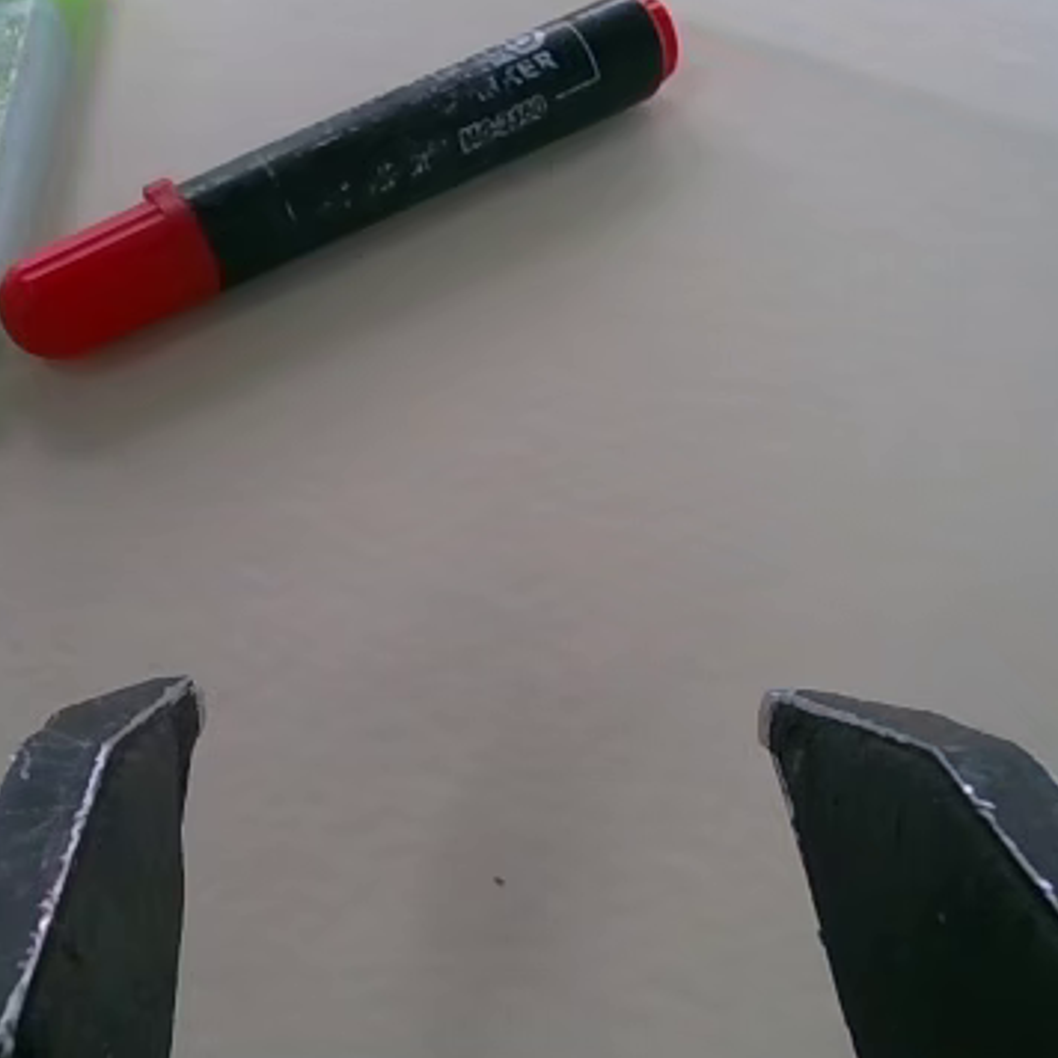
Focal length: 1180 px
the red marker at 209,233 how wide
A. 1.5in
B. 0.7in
B.
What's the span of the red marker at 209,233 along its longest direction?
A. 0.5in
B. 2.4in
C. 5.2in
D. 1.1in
C.
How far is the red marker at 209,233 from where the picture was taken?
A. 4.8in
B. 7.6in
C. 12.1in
B.
